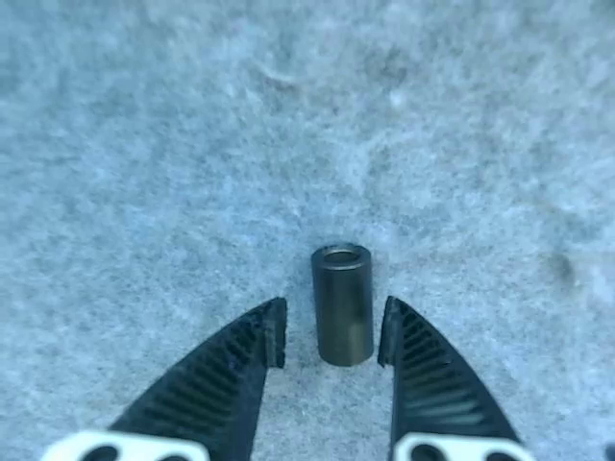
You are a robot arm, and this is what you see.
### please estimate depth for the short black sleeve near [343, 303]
0.124 meters

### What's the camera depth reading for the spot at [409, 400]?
0.087 meters

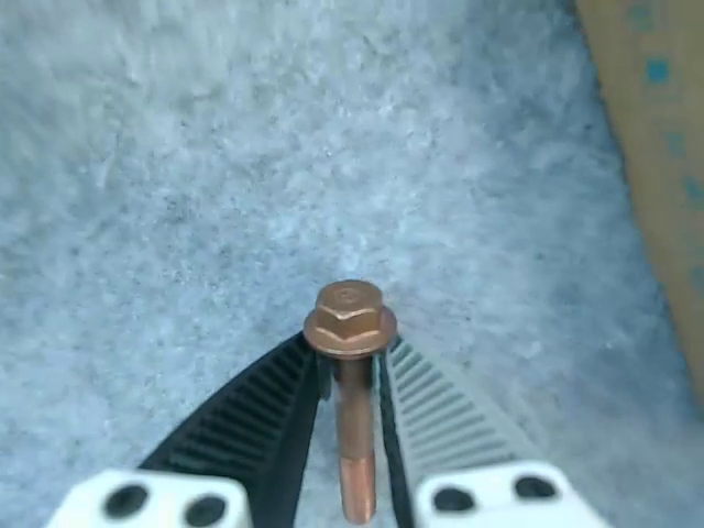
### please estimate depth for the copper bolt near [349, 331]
0.111 meters

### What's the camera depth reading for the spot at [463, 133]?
0.120 meters

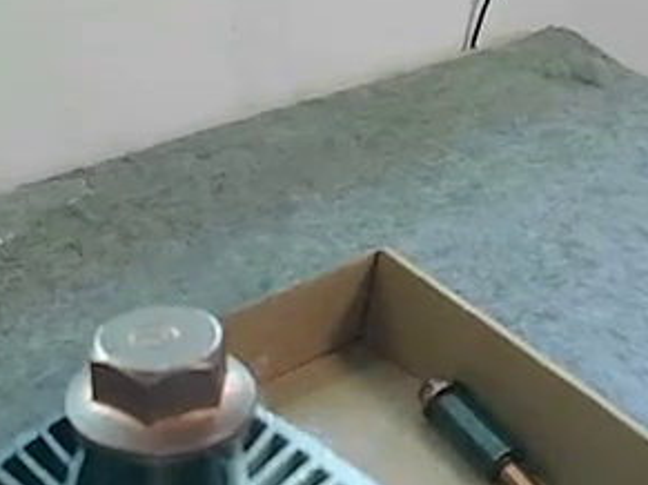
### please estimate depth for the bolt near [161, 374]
0.110 meters

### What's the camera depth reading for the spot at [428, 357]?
0.438 meters

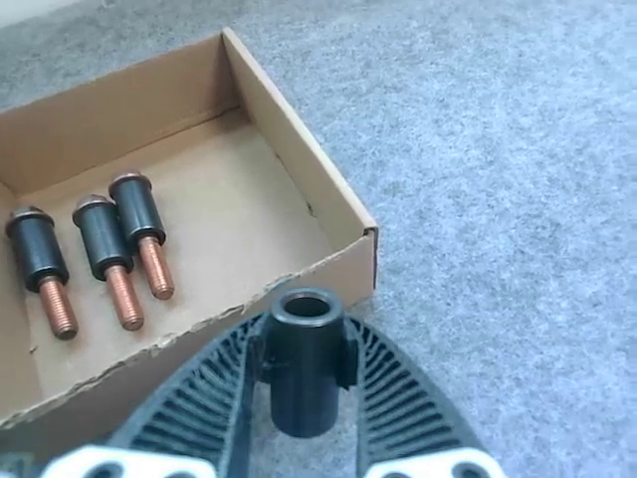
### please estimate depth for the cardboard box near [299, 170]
0.217 meters

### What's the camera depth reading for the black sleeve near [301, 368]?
0.116 meters

